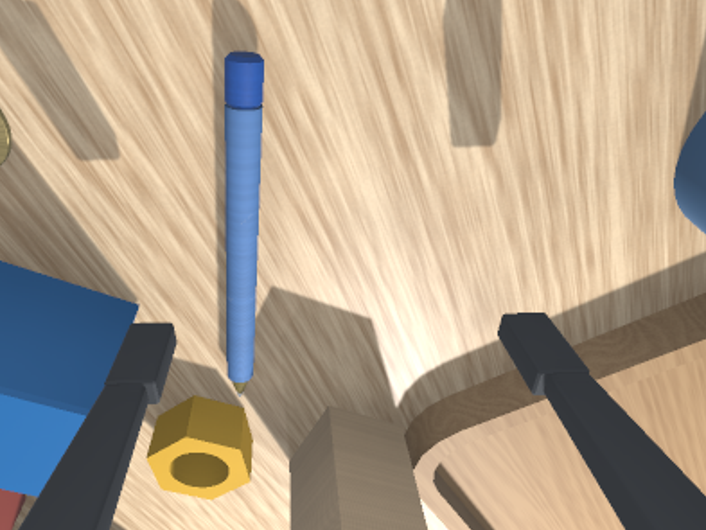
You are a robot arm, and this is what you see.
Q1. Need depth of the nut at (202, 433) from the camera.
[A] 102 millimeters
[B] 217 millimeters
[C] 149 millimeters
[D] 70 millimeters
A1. [C] 149 millimeters

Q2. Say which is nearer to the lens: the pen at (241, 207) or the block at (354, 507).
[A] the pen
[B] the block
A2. [A] the pen

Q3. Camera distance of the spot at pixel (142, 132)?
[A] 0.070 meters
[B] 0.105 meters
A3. [B] 0.105 meters

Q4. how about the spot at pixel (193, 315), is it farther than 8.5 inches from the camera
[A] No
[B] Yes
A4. [A] No

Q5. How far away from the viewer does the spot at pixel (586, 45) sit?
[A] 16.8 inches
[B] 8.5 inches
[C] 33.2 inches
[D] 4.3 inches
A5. [D] 4.3 inches

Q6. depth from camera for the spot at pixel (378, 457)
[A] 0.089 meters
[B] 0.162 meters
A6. [B] 0.162 meters

